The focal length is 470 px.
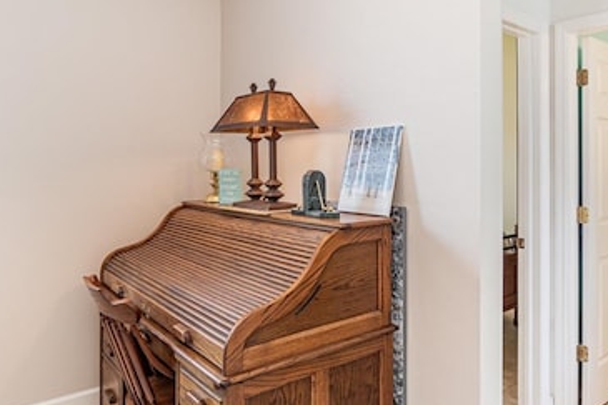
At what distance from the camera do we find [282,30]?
7.69 ft

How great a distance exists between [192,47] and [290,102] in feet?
3.71

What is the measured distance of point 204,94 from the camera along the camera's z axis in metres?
2.85

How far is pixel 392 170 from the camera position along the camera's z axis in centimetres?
170

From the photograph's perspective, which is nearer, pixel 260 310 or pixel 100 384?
pixel 260 310

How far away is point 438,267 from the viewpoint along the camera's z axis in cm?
164

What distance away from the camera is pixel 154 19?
8.69 ft

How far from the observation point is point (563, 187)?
7.84 ft

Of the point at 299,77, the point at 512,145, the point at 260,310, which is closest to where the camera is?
the point at 260,310

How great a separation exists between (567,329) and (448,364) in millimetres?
1195

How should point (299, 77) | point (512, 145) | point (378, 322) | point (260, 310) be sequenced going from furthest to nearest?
point (512, 145), point (299, 77), point (378, 322), point (260, 310)

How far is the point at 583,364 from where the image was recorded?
2.52 meters

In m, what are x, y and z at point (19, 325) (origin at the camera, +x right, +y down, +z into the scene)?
(-1.40, 0.60, 2.40)

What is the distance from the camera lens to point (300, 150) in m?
2.28

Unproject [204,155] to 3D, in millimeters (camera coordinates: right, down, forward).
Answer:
(-507, -244, 2398)

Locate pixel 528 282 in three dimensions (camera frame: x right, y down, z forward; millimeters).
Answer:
(1163, 405, 2444)

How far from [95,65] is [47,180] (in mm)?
651

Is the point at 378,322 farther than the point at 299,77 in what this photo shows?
No

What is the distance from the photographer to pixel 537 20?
230 centimetres

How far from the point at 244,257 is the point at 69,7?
1.69 meters

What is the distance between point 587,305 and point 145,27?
2846 millimetres

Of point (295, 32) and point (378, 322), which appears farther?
point (295, 32)

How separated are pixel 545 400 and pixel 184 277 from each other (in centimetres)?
196
